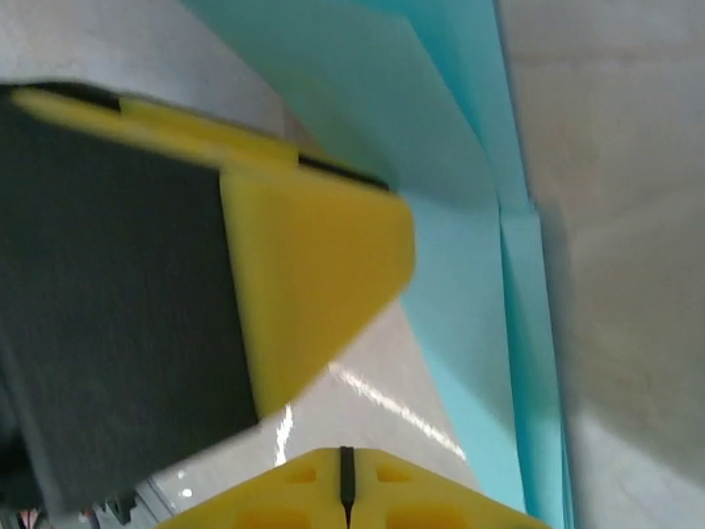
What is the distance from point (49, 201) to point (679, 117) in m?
0.09

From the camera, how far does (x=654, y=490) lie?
0.303 feet

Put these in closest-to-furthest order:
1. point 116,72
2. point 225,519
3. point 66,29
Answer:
point 225,519, point 116,72, point 66,29

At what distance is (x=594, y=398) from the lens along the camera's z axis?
3.77 inches

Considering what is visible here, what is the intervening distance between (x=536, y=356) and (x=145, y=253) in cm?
7.5

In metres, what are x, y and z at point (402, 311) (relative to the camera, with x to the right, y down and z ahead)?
(0.012, 0.011, 0.124)

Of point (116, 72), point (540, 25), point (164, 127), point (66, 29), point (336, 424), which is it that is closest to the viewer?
point (540, 25)

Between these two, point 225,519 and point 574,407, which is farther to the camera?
point 574,407

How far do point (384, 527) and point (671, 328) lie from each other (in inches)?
2.22

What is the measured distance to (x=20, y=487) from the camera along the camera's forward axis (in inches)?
3.03

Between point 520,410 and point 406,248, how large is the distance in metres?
0.05

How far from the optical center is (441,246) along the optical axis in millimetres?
110

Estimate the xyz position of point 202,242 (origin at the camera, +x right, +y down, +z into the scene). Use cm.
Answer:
(-1.8, -0.3, 6.2)

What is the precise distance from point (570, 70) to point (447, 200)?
0.03 meters

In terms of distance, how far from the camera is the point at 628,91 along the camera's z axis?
0.08 m

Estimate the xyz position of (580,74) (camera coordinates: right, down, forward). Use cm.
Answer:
(3.6, -3.0, 8.3)

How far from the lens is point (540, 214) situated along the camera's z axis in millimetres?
94

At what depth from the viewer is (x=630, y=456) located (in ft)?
0.31

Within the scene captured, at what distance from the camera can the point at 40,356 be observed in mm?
63

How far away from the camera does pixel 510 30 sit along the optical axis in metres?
0.09

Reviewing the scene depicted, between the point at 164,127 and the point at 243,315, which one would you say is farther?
the point at 164,127
